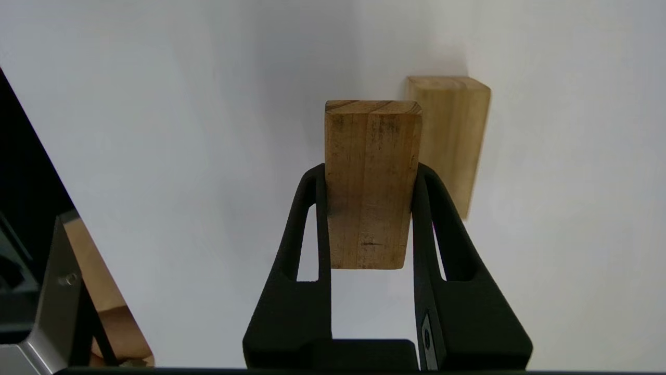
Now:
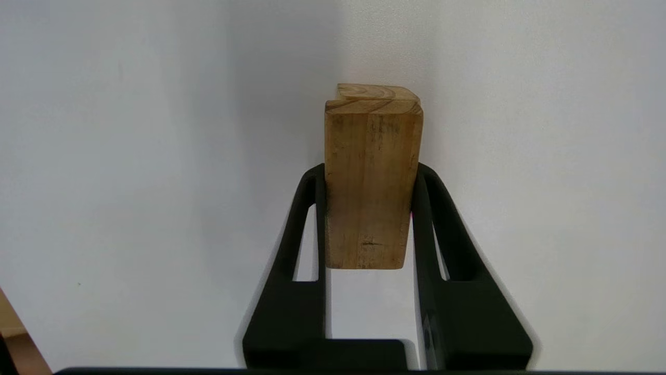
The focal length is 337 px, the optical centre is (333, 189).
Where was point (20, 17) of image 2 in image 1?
[130, 31]
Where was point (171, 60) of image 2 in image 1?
[253, 60]
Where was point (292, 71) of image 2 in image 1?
[360, 66]
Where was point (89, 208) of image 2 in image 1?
[177, 194]
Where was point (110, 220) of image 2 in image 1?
[195, 205]
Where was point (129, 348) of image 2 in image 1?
[208, 319]
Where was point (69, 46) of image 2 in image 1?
[166, 53]
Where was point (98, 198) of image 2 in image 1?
[185, 186]
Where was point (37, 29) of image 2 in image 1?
[142, 40]
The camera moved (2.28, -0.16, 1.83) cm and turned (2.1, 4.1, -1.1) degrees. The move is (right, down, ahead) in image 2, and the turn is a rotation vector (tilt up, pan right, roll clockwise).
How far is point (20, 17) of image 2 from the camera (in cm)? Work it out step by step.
Same point in image 1: (130, 31)
Lens distortion: small
With the camera's turn undone = (130, 31) rotated by (-2.1, -4.1, 1.1) degrees = (103, 35)
Disparity in x = 103 - 20 = 83 px
Pixels from centre = 103 - 333 = -230 px
Depth = (focal length * move right - pixels from centre * move ahead) / disparity = (337 * 2.28 - (-230) * 1.83) / 83 = (768.36 - (-420.9)) / 83 = 1189.26 / 83 = 14.3 cm
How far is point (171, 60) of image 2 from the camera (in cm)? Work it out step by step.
Same point in image 1: (253, 60)
Lens distortion: small
With the camera's turn undone = (253, 60) rotated by (-2.1, -4.1, 1.1) degrees = (231, 70)
Disparity in x = 231 - 171 = 60 px
Pixels from centre = 231 - 333 = -102 px
Depth = (focal length * move right - pixels from centre * move ahead) / disparity = (337 * 2.28 - (-102) * 1.83) / 60 = (768.36 - (-186.66)) / 60 = 955.02 / 60 = 15.9 cm
